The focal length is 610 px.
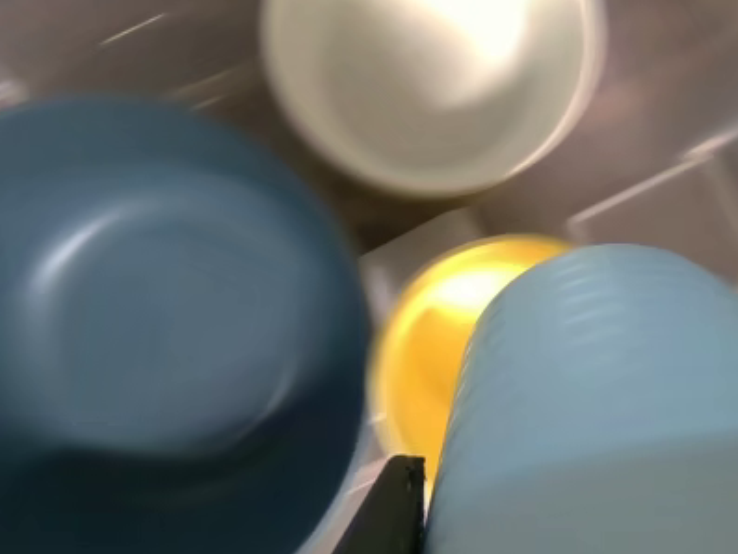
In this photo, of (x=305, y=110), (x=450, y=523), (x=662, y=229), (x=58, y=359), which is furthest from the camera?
(x=662, y=229)

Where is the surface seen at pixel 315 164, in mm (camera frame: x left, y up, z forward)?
(24, 52, 284)

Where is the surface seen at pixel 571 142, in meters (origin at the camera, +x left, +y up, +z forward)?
(-0.096, 0.064, 0.279)

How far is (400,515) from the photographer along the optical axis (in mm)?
73

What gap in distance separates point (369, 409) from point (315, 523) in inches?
1.54

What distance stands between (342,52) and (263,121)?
0.054 metres

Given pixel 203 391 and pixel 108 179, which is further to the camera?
pixel 203 391

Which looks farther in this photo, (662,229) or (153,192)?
(662,229)

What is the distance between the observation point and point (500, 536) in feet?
0.205

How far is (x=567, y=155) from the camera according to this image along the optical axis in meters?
0.279

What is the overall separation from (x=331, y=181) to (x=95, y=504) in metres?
0.164

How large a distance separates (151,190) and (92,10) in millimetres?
109

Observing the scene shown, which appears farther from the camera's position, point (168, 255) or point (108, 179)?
point (168, 255)

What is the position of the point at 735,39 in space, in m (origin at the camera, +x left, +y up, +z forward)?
(-0.178, 0.116, 0.277)

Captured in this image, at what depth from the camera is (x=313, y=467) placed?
22.1 centimetres

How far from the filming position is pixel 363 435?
0.198m

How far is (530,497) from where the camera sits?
6.5 centimetres

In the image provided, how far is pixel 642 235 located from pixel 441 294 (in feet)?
0.513

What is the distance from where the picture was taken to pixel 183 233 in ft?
0.842

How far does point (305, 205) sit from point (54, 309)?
0.402 ft

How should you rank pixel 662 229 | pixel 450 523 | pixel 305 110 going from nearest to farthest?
pixel 450 523
pixel 305 110
pixel 662 229

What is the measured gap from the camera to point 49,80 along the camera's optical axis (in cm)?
29.3

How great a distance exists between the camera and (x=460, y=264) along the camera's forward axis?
166mm
